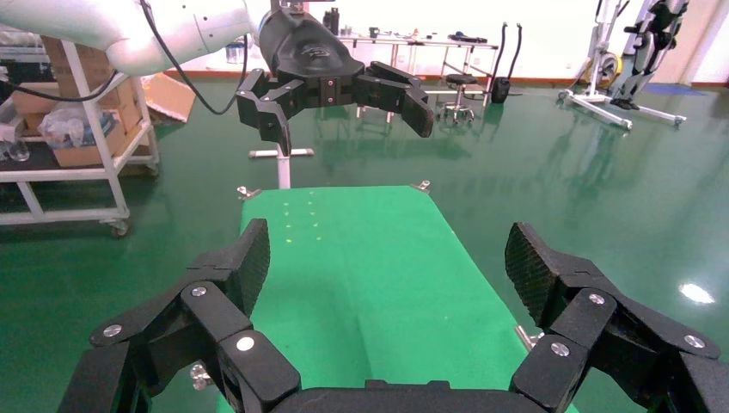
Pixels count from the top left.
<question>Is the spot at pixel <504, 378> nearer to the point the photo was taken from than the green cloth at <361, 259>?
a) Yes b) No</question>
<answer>a</answer>
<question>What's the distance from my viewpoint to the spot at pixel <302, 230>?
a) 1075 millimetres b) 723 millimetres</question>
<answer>a</answer>
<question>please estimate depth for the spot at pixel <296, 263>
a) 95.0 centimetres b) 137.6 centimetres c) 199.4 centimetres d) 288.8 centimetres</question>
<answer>a</answer>
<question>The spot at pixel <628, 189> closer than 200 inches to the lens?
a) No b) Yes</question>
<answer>b</answer>
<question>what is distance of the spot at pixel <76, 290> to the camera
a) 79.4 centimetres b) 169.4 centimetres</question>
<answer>b</answer>
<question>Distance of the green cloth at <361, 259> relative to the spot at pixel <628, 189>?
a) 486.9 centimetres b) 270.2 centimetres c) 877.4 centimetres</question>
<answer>b</answer>
